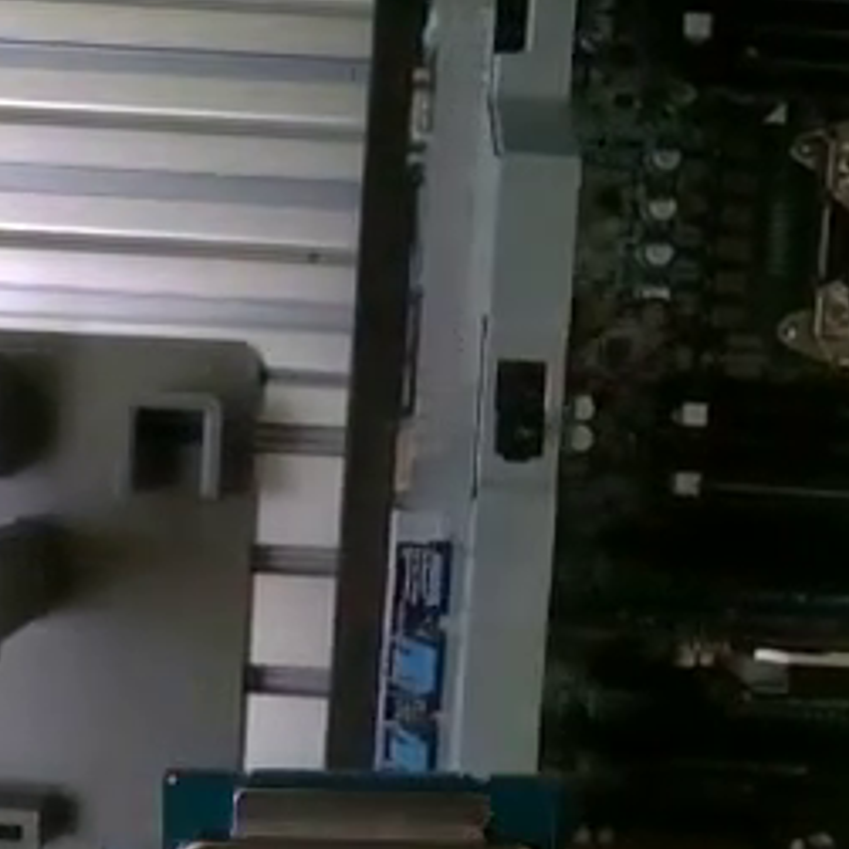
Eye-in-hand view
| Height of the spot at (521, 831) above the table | 10 inches |
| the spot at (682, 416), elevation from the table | 1 inch |
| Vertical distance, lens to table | 17 inches |
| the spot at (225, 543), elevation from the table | 0 inches |
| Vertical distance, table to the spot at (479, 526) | 6 inches |
